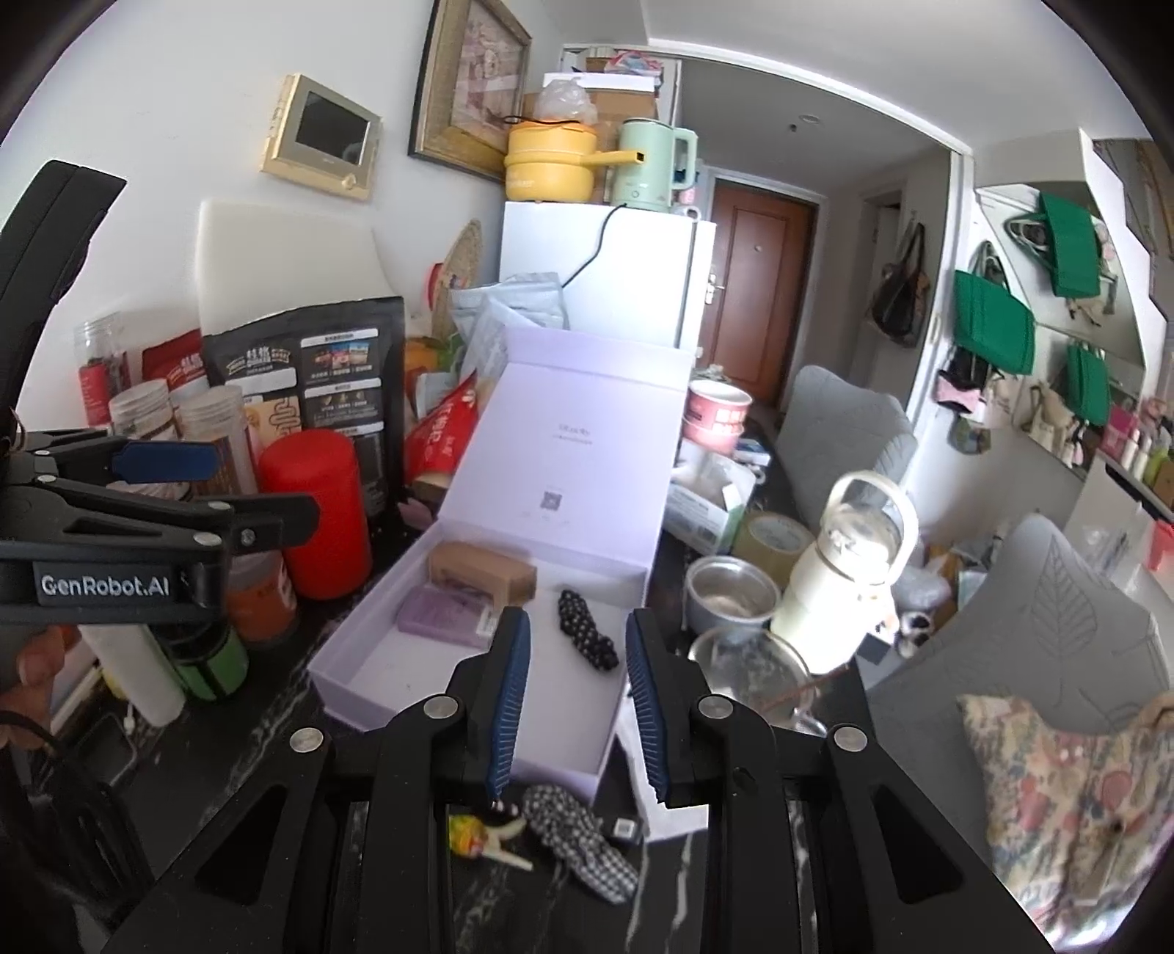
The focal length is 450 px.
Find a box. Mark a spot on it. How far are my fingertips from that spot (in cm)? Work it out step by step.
Where the fingertips would meet: at (581, 625), depth: about 12.9 cm
Box: at (711, 488), depth: about 53.0 cm
Forward = object depth - fingertip depth = 53.0 - 12.9 = 40.1 cm
Right of the fingertips: about 16.1 cm
Down from the fingertips: about -5.2 cm
Distance = sqrt(forward^2 + right^2 + down^2) = sqrt(40.1^2 + 16.1^2 + (-5.2)^2) = 43.5 cm
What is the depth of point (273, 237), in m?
0.405
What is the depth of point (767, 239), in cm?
307.5
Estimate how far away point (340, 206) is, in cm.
50.9
